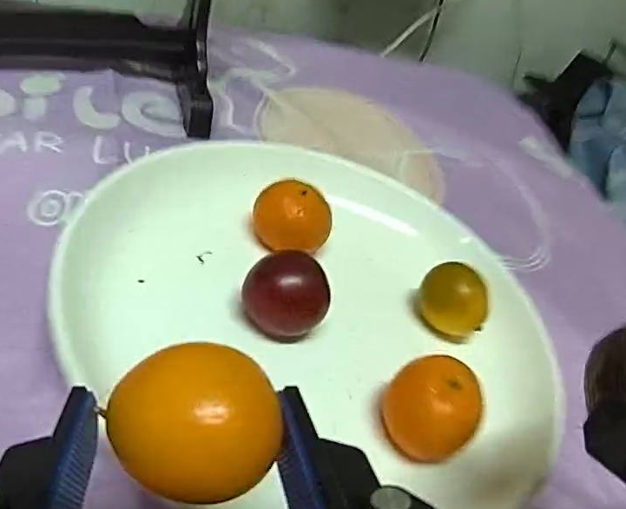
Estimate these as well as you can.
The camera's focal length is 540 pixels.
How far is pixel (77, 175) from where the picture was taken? 292 mm
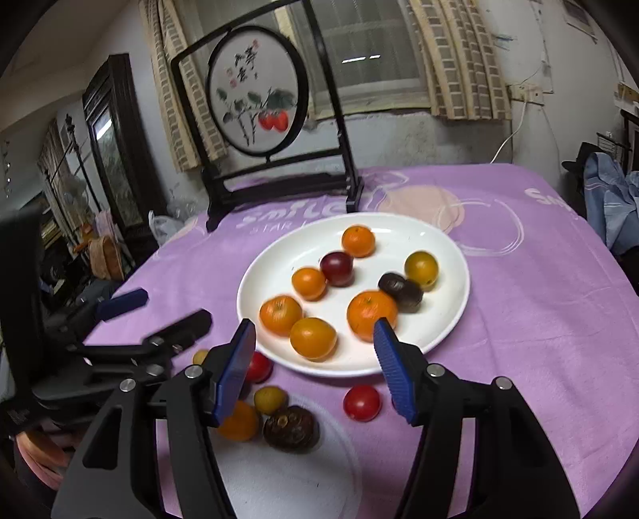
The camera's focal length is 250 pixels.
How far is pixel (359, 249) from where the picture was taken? 309 mm
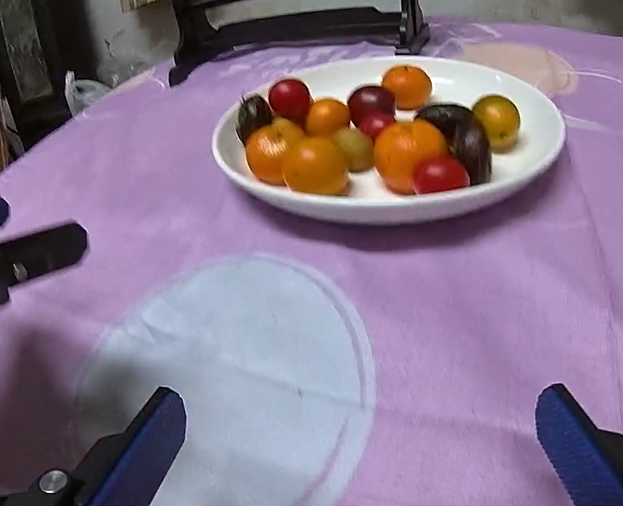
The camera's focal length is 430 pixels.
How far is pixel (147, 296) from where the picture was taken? 240 mm
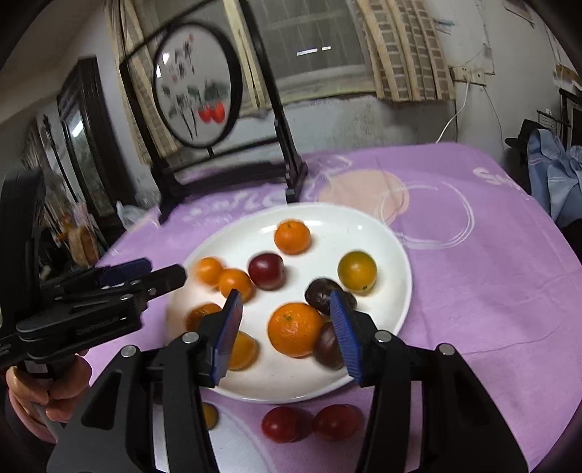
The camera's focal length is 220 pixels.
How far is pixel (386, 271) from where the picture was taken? 207 mm
